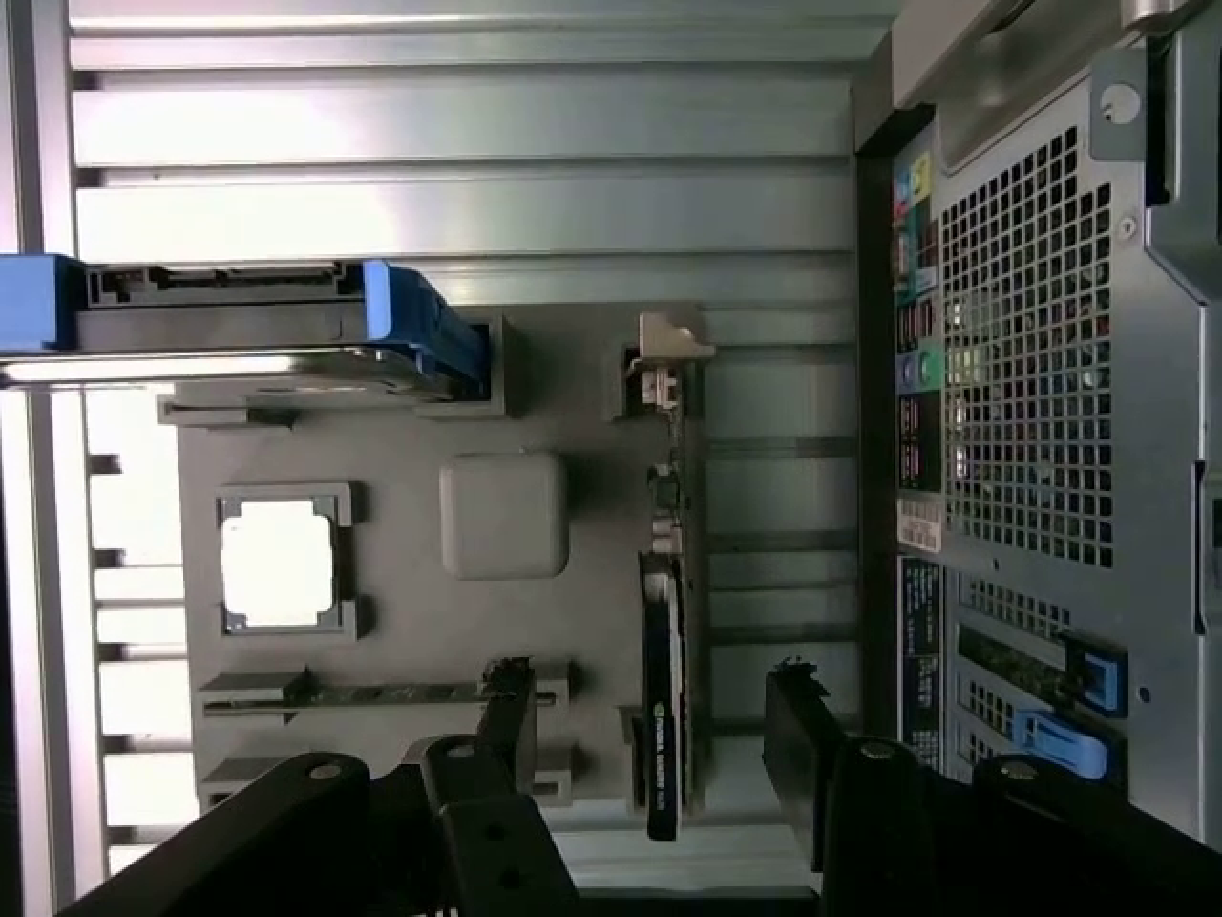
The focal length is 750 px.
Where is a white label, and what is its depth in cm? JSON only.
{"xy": [919, 533], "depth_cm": 28.5}
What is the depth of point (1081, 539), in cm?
18.9
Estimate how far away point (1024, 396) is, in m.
0.213
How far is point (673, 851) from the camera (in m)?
0.324
